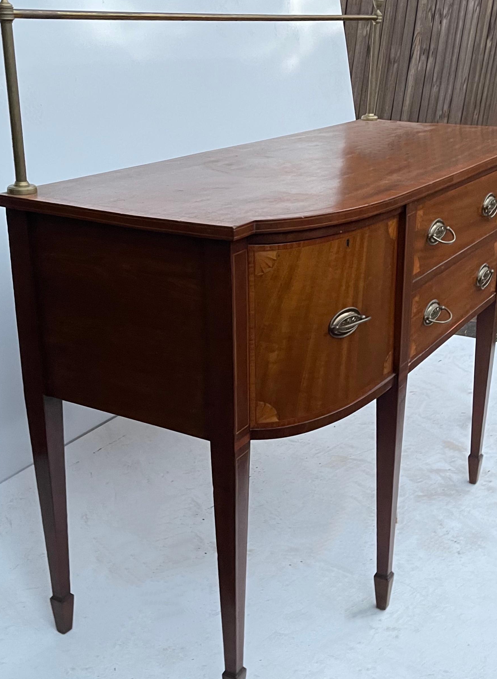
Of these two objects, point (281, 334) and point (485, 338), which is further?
point (485, 338)

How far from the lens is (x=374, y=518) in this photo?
6.60 ft

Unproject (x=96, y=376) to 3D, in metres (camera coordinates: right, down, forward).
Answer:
(-0.26, 0.06, 1.38)

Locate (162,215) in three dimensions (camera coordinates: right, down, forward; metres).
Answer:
(-0.13, -0.18, 1.19)

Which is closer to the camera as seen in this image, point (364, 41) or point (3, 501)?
point (3, 501)

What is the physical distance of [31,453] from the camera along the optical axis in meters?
2.12

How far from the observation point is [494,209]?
6.05 feet

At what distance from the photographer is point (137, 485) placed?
2094 mm

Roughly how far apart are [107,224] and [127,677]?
84cm

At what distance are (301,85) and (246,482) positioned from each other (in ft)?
6.29

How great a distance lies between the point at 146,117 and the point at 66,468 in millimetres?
992

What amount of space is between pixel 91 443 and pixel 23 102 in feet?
3.05

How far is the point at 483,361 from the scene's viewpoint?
2145mm

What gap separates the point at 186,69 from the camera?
7.73 feet

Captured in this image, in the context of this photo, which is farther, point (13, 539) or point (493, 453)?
point (493, 453)

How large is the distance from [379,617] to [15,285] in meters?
1.00

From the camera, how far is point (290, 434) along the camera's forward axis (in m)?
1.32

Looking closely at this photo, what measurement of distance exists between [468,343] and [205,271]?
2083 mm

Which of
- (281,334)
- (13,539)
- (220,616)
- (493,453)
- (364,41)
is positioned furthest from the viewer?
(364,41)

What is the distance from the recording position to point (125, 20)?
2.09 m

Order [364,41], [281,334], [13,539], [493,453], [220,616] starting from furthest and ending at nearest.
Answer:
1. [364,41]
2. [493,453]
3. [13,539]
4. [220,616]
5. [281,334]

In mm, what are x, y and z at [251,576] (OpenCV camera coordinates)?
(7, 526, 1796)

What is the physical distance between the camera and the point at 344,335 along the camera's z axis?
1.33 meters
